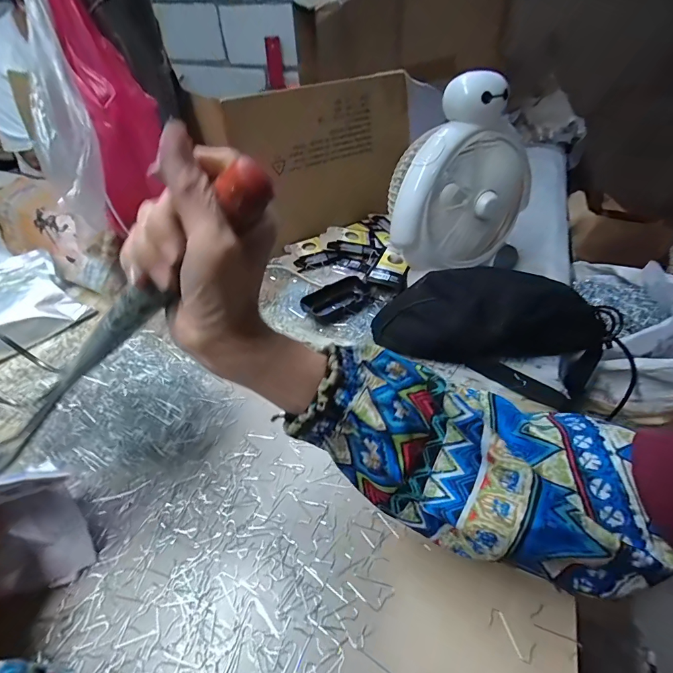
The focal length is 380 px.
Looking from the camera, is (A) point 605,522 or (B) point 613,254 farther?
(B) point 613,254

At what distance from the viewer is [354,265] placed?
675 millimetres

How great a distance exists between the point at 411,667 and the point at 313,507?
14.0cm

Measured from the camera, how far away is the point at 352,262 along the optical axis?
2.214ft

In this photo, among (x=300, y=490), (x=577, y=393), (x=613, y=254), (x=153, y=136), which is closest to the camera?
(x=300, y=490)

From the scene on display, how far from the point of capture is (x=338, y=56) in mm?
999

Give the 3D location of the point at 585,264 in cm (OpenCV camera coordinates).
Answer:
(49.3, -14.2, 75.9)

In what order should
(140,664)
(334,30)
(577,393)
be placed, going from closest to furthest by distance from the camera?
1. (140,664)
2. (577,393)
3. (334,30)

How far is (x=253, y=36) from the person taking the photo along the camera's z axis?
1622 mm

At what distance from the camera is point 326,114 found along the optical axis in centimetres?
62.2

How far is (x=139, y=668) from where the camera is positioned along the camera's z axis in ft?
0.93

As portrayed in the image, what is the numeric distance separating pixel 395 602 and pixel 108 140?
54.9 centimetres

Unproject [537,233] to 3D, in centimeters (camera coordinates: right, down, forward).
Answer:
(40.4, -20.7, 77.3)

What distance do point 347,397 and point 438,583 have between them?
0.643 feet

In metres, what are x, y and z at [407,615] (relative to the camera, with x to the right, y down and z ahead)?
(0.056, 0.219, 0.301)

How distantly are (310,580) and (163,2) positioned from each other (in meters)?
2.26

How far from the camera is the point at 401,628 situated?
29.6 centimetres

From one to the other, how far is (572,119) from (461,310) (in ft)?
3.35

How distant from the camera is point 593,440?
24.2 centimetres

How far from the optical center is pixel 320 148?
0.66 meters

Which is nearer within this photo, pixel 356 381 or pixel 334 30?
pixel 356 381

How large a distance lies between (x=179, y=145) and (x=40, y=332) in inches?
19.63

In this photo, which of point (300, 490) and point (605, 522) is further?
point (300, 490)
